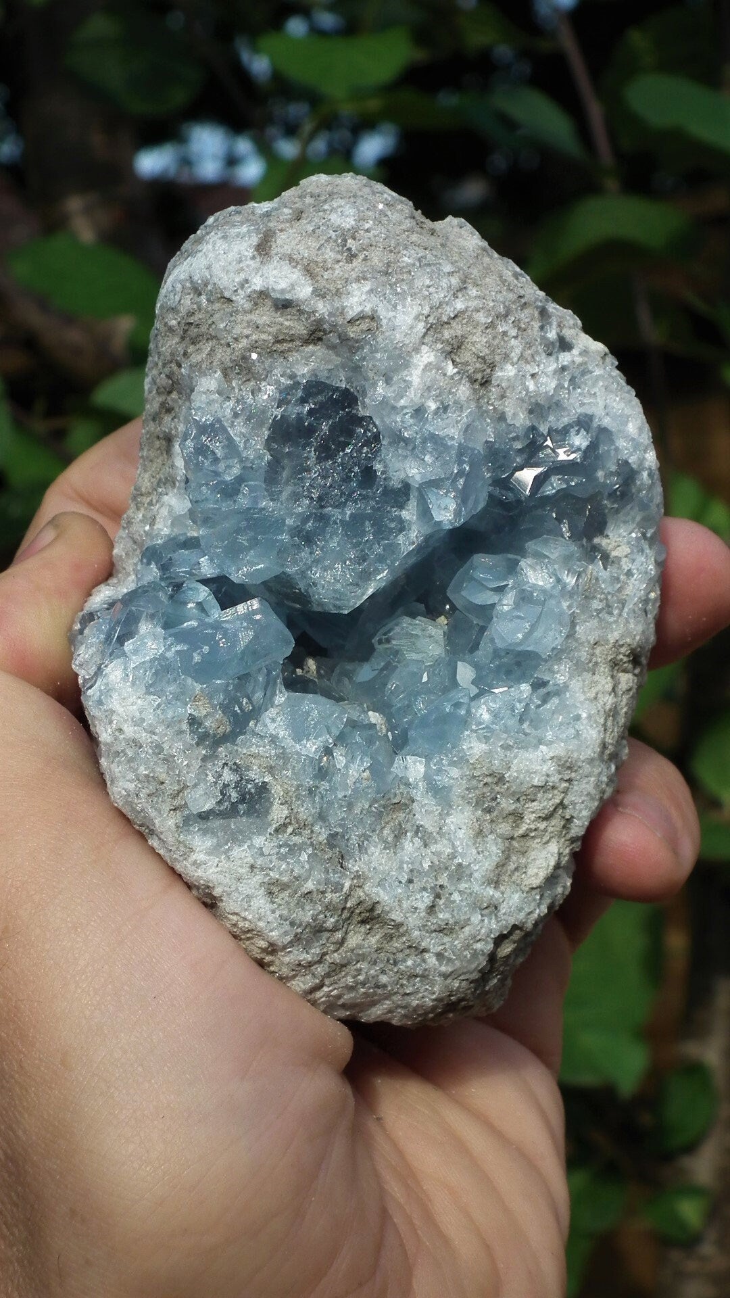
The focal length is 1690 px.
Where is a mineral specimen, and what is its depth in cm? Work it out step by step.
Position in the image: (373, 599)
Edge pixels: (366, 183), (380, 1014)
Size in pixels = sqrt((380 - 366)^2 + (1014 - 183)^2) = 831 px
Physical size: about 10.0 cm
Distance = focal length * physical size / size in pixels = 1690 * 10.0 / 831 = 20.3 cm
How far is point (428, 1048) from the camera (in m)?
0.23
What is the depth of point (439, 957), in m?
0.20
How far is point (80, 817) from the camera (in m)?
0.20
